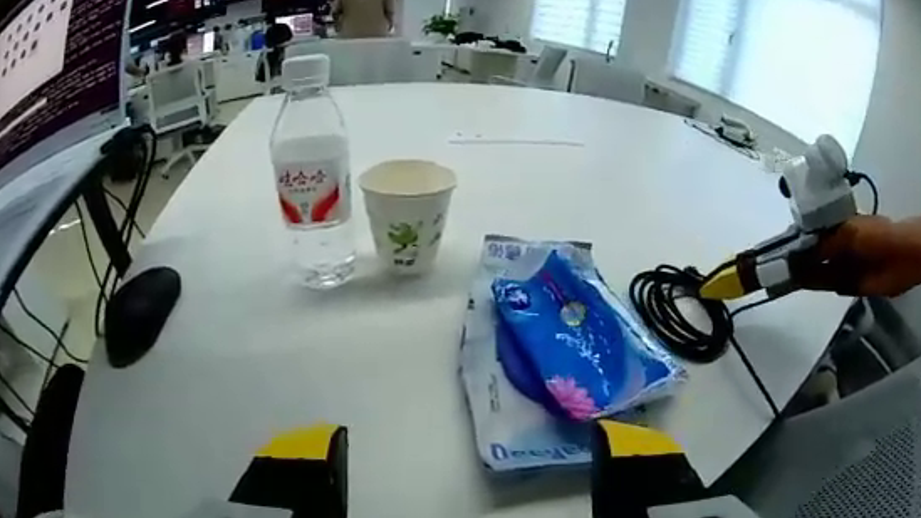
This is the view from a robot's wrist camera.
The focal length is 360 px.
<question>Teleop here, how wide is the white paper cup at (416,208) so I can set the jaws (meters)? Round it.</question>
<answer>0.06</answer>
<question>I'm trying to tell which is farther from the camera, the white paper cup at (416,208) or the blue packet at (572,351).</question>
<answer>white paper cup</answer>
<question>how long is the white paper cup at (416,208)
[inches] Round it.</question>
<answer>4</answer>
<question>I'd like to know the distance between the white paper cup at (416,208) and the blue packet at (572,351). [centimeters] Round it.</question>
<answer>14</answer>
